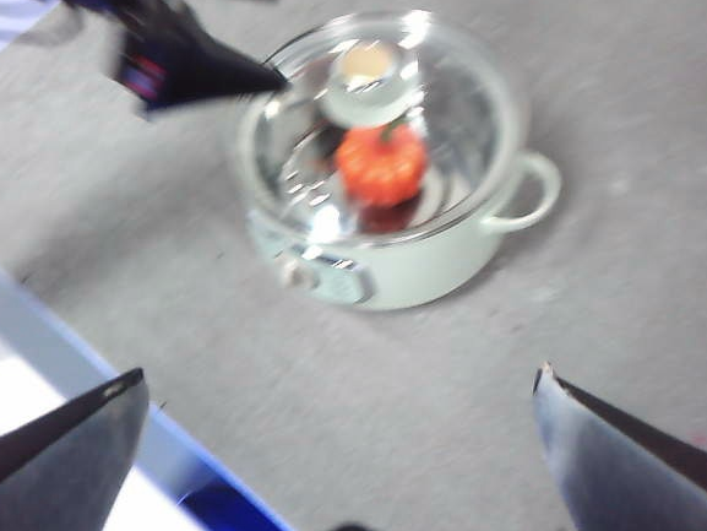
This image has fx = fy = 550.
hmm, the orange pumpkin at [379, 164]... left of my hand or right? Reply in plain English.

That's right.

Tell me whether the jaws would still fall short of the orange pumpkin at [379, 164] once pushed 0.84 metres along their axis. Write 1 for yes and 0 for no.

0

